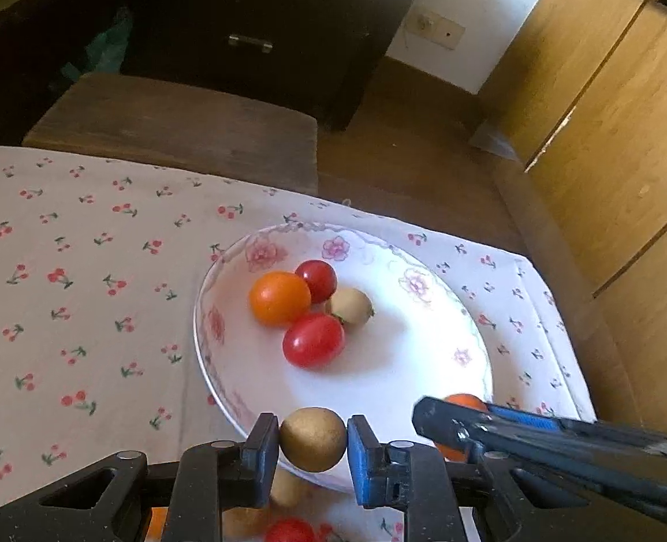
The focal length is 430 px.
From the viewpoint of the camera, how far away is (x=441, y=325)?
0.30 meters

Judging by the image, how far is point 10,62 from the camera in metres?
0.37

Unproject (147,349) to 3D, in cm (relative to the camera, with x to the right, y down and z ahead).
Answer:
(-10.5, 4.3, 22.7)

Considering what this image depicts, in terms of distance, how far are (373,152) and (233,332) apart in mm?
854

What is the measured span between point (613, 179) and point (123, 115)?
0.88 metres

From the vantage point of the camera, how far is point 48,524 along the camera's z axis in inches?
2.11

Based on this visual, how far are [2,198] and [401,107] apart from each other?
119.7 centimetres

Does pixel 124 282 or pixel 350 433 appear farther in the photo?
pixel 124 282

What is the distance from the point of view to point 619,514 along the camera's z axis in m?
0.06

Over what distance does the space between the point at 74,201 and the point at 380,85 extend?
1.17 m

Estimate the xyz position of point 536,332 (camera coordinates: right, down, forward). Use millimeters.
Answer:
(187, 52, 364)

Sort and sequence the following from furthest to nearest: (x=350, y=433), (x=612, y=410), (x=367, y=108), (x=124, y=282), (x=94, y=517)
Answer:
(x=367, y=108) → (x=612, y=410) → (x=124, y=282) → (x=350, y=433) → (x=94, y=517)

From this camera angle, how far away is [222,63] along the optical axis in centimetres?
84.4

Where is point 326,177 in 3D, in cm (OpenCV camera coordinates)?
(-1.3, -19.0, 86.6)

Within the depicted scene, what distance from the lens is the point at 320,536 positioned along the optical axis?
0.19m

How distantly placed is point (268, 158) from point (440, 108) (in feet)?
3.67

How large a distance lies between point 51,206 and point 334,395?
0.24 m

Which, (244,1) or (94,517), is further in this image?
(244,1)

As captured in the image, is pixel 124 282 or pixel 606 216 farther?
pixel 606 216

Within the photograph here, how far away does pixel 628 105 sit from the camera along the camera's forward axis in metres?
0.73

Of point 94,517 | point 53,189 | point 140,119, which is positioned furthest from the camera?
point 140,119

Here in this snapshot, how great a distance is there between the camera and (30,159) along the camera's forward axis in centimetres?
29.1

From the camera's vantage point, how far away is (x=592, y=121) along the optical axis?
82.9 centimetres
